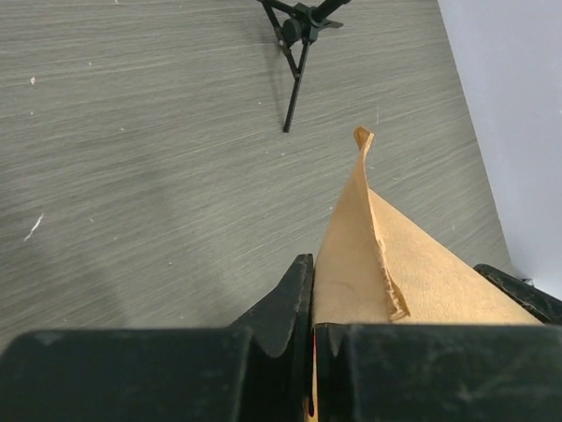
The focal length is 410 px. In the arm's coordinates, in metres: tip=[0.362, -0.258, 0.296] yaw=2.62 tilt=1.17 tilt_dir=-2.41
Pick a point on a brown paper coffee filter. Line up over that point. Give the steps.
Brown paper coffee filter: pixel (392, 277)
Spot straight below the gripper: (311, 265)
Offset right in the picture ≈ -0.007 m (measured parallel to the ground, though from here the point appears right of the landing spot)
Offset up in the picture ≈ -0.006 m
Picture right, in the arm's axes = (cos(yaw), sin(yaw)) = (cos(2.62), sin(2.62)) = (-0.867, 0.498)
Picture up, in the arm's axes = (-sin(yaw), cos(yaw)) = (-0.498, -0.867)
Move = offset right × picture right + offset up × picture up = -0.007 × (-0.867, 0.498) + (-0.006) × (-0.498, -0.867) = (0.009, 0.002) m
Target = tip + move = (0.362, -0.258) + (0.009, 0.002) = (0.371, -0.256) m
Length of the move = √(0.009² + 0.002²) = 0.009 m
Lined up before the move (within 0.02 m)? 0.009 < 0.02, so yes
